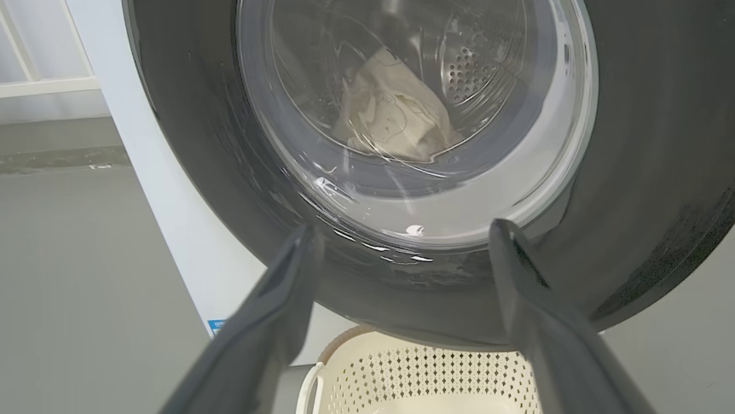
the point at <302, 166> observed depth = 43 centimeters
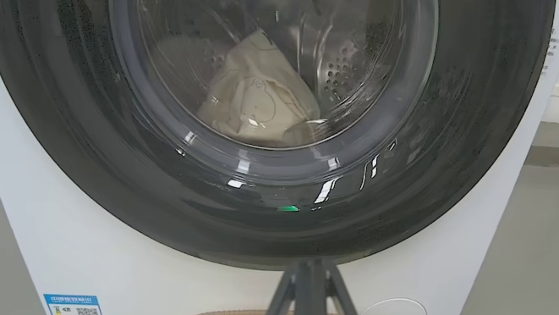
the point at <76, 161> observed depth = 39 centimeters
